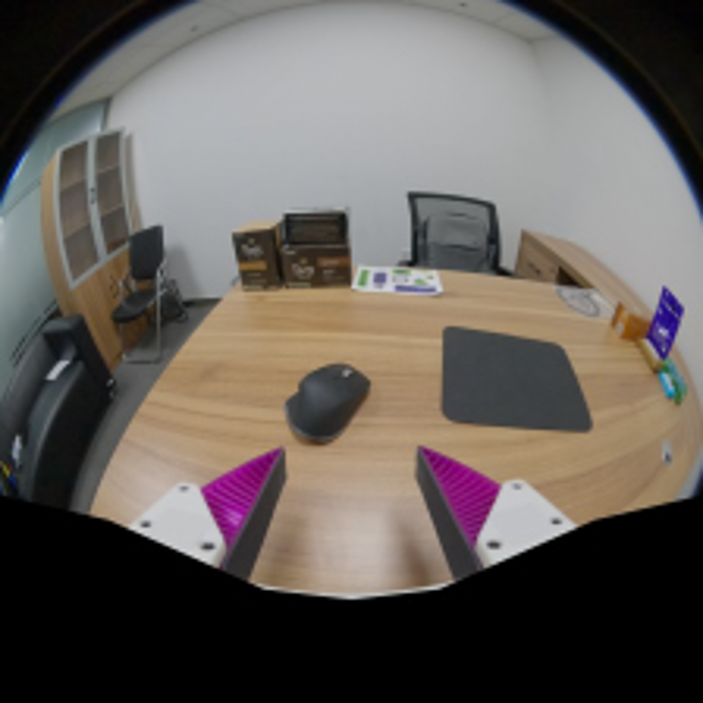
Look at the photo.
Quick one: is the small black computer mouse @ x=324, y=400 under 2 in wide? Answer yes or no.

No

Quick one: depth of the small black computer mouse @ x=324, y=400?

0.295 m

